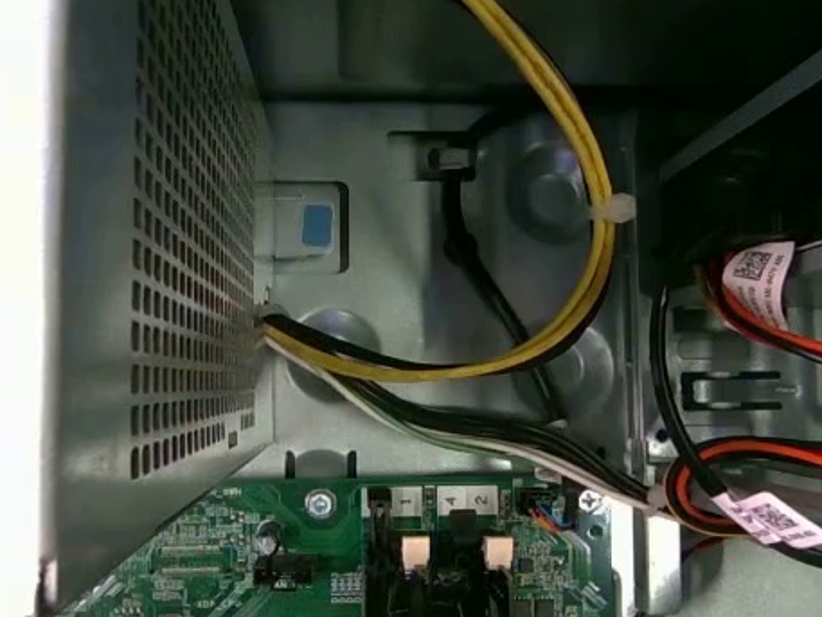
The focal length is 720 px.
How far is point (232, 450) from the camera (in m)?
0.133
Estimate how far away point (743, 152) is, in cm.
16.3
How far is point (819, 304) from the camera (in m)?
0.196
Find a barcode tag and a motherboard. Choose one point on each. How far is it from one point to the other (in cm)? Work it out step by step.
Barcode tag: pixel (754, 274), depth ≈ 14.1 cm
Motherboard: pixel (256, 578), depth ≈ 18.7 cm
Gap across the image ≈ 13.1 cm
Depth gap = 18.7 - 14.1 = 4.6 cm
Distance = √(gap across the image² + depth gap²) = √(13.1² + 4.6²) = 13.9 cm
